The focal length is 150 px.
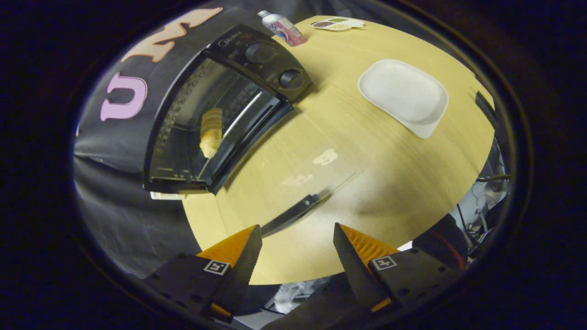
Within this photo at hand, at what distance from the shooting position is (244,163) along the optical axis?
0.986 feet

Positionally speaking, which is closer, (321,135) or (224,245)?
(224,245)

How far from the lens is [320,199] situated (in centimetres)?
23.6

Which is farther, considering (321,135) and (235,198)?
(235,198)

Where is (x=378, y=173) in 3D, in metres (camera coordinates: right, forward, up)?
(0.121, 0.201, -0.004)

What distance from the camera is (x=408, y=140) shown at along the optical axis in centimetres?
17.9

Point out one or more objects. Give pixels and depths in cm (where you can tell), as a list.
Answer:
- smooth white rounded plate (404,96): 16.4 cm
- dark bar handle (293,213)
- boxy black toaster oven (219,114)
- divided dish (338,24)
- small bottle (281,27)

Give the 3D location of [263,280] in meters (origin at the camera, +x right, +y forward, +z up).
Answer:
(-0.085, 0.279, -0.324)

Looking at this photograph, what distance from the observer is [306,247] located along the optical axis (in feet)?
0.781

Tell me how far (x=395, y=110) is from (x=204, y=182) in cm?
40.7

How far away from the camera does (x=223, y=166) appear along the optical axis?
294mm

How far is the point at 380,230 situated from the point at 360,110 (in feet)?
0.733

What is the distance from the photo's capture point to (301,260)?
0.240 metres

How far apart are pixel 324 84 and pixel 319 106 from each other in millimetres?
63

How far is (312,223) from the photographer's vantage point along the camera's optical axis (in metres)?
0.238

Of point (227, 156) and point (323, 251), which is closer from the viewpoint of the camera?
point (323, 251)

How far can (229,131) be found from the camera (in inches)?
9.73

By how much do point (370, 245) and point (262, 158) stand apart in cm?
24.6
